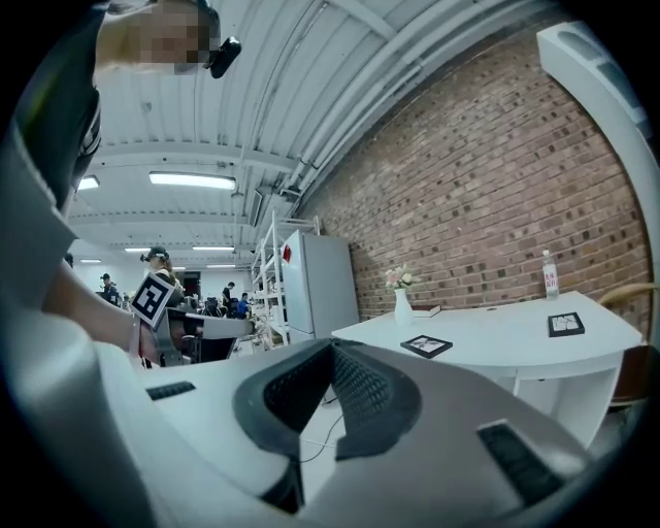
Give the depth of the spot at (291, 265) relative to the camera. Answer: Around 141.0 centimeters
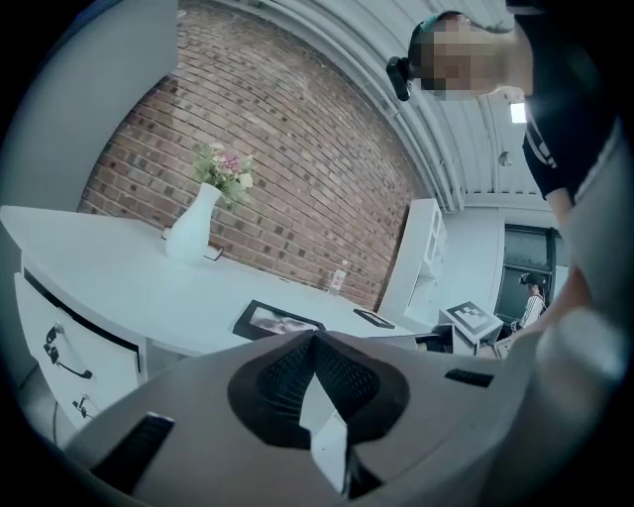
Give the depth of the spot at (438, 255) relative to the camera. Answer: Around 158.9 centimeters
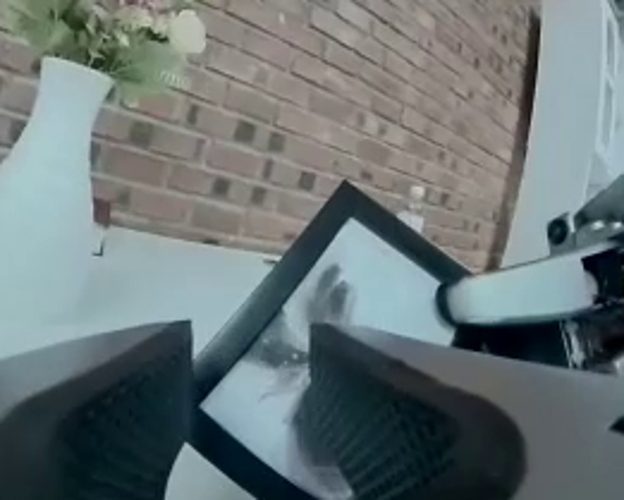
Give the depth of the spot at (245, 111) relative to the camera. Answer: Around 65.4 centimeters
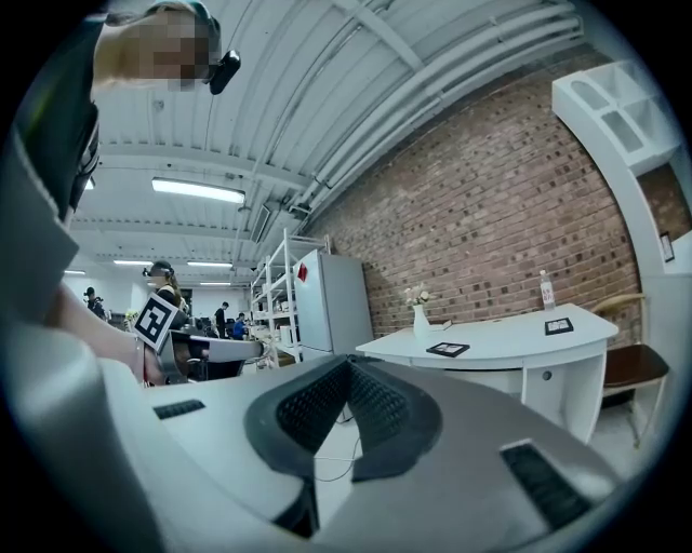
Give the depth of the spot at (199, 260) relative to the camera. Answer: Around 370.4 centimeters
